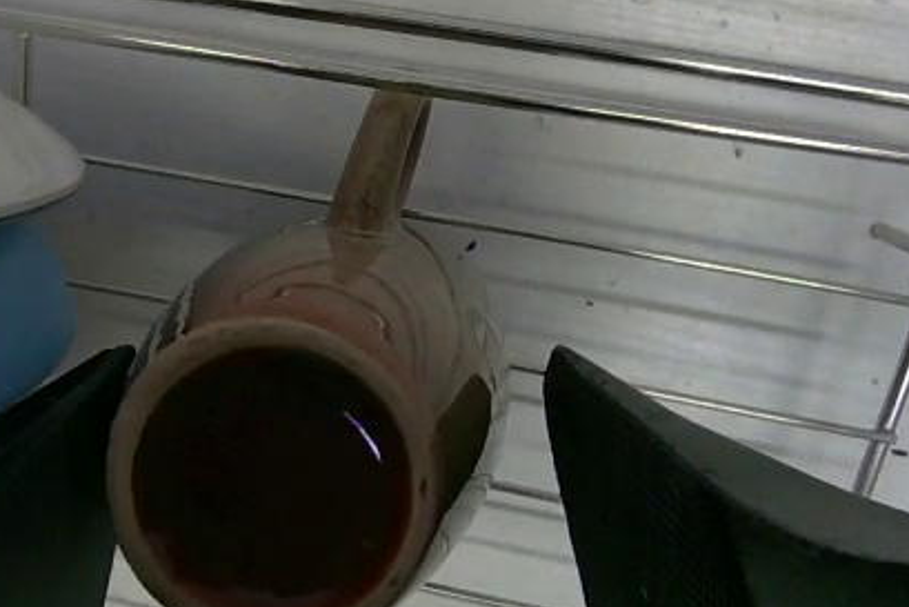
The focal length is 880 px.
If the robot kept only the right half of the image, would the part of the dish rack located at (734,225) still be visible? yes
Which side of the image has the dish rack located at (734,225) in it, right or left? right
